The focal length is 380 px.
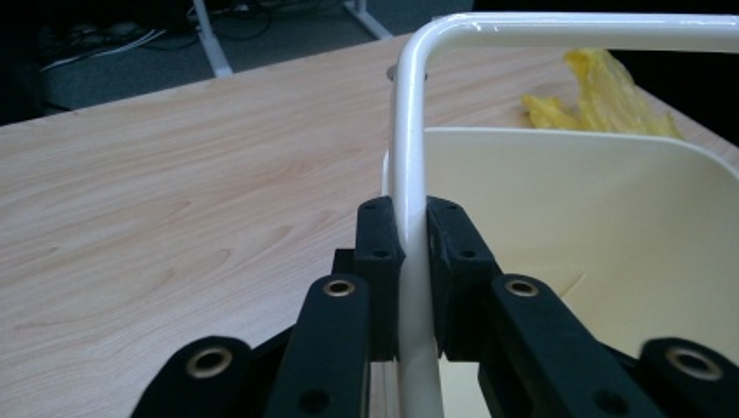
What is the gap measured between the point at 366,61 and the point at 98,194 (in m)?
0.32

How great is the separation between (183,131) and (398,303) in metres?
0.36

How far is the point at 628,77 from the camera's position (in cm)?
37.0

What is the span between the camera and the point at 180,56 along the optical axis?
1.58 meters

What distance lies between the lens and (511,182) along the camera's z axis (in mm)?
192

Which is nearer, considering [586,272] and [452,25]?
[452,25]

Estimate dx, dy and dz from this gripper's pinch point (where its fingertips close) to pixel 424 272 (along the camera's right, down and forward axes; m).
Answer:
(0.004, 0.008, -0.022)

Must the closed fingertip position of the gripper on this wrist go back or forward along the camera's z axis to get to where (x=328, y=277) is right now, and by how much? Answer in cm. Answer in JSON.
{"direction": "back", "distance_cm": 3.9}

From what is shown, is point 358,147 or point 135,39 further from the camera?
point 135,39

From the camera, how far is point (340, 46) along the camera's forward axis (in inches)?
66.17

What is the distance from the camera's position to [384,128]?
0.39 metres

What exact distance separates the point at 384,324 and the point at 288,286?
0.687 ft

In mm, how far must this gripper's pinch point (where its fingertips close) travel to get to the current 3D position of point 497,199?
105

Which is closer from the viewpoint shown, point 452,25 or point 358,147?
point 452,25

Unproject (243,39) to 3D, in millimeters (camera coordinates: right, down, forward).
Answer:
(-565, -758, 1671)

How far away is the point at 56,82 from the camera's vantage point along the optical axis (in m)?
1.43

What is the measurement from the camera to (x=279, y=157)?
359 mm

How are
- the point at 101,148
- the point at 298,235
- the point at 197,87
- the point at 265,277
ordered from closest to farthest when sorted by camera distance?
the point at 265,277 → the point at 298,235 → the point at 101,148 → the point at 197,87

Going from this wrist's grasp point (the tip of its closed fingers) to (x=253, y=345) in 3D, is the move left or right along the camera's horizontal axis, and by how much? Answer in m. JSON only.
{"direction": "left", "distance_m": 0.087}

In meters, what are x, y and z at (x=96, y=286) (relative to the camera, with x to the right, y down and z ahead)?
(-0.196, 0.055, 0.269)

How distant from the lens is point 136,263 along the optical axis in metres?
0.28

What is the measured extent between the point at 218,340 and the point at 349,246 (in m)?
0.24

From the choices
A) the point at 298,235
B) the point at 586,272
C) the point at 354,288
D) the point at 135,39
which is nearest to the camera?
the point at 354,288

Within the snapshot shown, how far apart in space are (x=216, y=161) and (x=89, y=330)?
0.17m

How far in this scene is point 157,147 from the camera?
359 mm

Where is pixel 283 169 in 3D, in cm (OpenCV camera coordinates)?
(-8.1, -3.7, 34.9)

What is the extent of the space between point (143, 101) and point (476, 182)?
0.38 m
